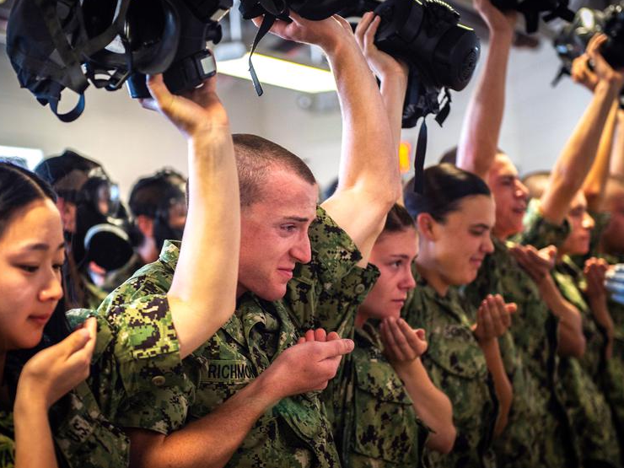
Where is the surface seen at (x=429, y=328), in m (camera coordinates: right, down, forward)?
(0.31, 0.25, 2.13)

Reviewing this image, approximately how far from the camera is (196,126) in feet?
3.91

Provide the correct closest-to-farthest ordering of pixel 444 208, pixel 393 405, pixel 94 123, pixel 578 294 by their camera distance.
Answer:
pixel 393 405, pixel 444 208, pixel 578 294, pixel 94 123

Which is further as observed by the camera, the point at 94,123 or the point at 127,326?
the point at 94,123

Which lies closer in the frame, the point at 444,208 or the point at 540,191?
the point at 444,208

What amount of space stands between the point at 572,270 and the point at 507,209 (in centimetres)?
49

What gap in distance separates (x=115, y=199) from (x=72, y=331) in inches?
48.1

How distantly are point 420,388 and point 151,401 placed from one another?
82 centimetres

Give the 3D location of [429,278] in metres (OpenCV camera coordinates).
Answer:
(0.33, 0.13, 2.26)

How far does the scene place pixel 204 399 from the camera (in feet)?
4.44

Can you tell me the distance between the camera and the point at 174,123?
3.94 ft

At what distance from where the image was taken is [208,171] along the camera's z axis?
3.95 feet

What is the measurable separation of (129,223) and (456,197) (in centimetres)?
115

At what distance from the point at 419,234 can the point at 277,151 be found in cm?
87

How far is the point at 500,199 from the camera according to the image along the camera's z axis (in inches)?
110

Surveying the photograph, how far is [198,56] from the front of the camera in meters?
1.20

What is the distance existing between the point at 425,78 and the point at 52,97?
0.91m

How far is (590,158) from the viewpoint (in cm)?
280

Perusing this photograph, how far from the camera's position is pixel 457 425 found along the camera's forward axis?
6.93 feet

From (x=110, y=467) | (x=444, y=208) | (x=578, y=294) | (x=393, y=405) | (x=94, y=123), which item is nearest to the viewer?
(x=110, y=467)

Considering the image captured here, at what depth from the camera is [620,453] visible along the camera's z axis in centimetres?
294

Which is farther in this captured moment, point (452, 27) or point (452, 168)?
point (452, 168)

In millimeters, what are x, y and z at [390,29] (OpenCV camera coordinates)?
(172, -451, 1777)
